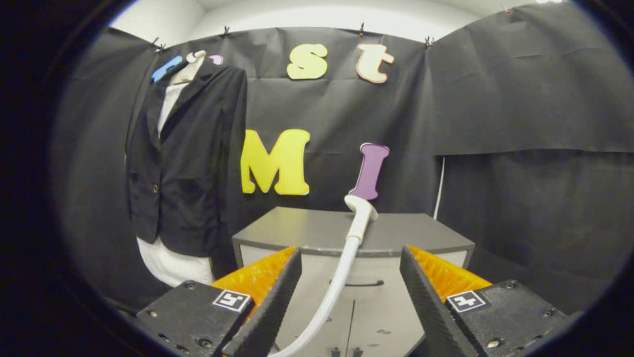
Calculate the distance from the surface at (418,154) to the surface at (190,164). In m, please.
0.887 metres.
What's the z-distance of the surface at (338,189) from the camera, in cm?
89.5 centimetres.
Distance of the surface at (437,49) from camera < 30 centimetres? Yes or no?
No.
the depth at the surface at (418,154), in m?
0.835 metres.
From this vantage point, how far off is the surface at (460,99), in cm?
58.9 centimetres.
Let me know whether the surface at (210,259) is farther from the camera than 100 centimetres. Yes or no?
No.
